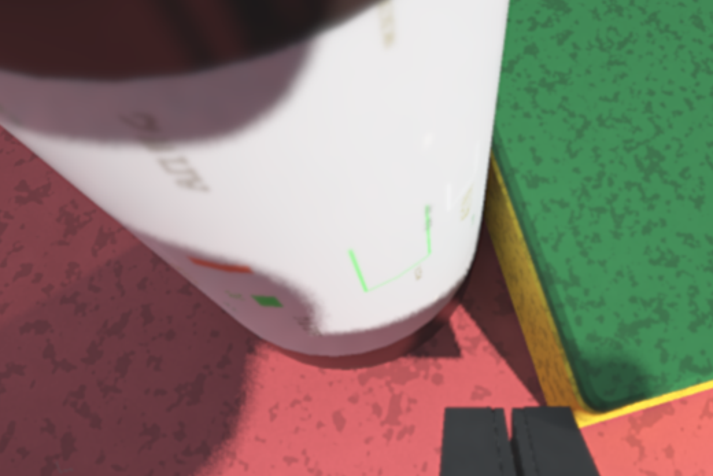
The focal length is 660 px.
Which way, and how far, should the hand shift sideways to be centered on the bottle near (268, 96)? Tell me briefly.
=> 0.022 m left.
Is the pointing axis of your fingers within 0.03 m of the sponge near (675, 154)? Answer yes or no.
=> no
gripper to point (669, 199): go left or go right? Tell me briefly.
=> My answer: right.
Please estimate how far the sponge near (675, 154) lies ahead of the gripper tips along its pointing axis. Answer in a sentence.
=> It's 0.018 m.
